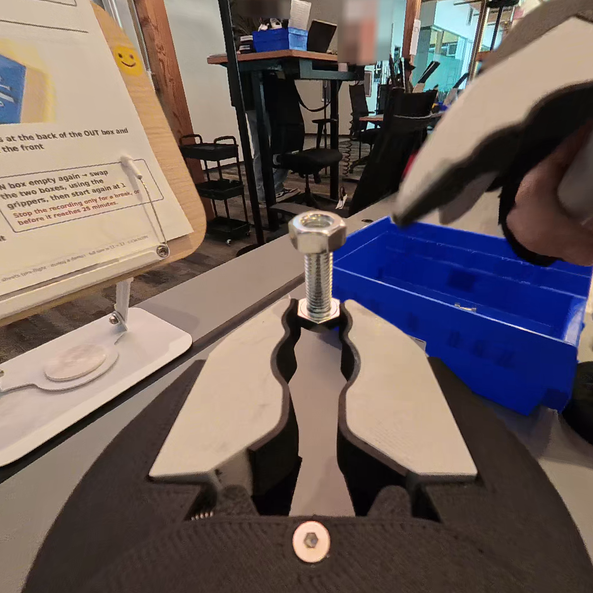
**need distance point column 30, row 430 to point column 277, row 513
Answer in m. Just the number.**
0.259

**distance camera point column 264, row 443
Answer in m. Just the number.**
0.067

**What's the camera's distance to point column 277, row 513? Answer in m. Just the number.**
0.229

